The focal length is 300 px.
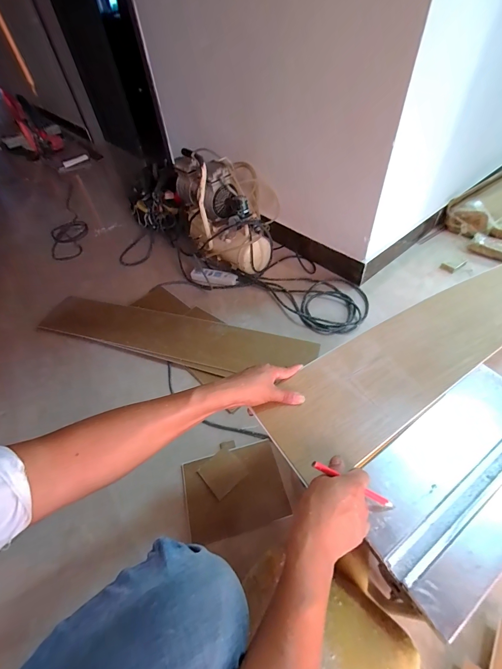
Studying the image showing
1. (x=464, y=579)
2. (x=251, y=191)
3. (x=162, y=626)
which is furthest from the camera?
(x=251, y=191)

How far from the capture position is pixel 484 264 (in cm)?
111.5

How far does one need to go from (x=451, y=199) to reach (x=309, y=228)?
25.08 inches

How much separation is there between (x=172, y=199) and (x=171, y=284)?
478 millimetres

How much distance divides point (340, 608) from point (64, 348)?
1058mm

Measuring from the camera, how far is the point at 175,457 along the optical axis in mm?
774

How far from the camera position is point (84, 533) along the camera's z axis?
0.675 metres

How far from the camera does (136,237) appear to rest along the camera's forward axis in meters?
1.487

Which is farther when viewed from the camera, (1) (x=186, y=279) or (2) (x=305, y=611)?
(1) (x=186, y=279)

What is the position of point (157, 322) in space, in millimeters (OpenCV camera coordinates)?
(-342, -44, 1084)

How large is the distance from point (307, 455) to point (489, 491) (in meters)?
0.267

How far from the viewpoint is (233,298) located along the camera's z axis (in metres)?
1.164

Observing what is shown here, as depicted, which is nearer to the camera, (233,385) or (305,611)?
(305,611)

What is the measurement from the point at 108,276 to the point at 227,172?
2.191 feet

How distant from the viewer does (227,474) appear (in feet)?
2.384

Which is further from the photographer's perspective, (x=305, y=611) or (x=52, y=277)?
(x=52, y=277)

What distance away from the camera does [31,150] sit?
200.8 centimetres

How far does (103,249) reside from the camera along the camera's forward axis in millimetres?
1431

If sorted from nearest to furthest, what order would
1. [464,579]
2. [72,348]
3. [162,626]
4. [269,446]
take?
[162,626] → [464,579] → [269,446] → [72,348]

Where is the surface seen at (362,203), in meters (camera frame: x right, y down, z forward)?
(0.364, -0.429, 0.970)

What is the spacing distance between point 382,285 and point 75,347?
1.148m

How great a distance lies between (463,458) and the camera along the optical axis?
0.463 metres

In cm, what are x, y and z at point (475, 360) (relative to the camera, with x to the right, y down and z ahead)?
(42.9, 5.1, 56.7)
